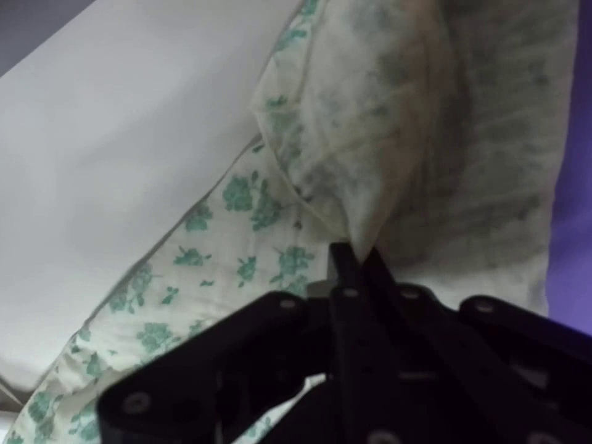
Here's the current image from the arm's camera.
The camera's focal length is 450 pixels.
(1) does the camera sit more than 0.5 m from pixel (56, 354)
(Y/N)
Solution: N
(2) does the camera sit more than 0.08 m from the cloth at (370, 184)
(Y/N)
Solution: Y
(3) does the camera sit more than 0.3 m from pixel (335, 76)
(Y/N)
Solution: N
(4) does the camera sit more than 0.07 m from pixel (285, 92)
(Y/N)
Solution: Y
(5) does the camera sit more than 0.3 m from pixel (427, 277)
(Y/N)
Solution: N
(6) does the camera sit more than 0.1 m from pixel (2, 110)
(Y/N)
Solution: Y
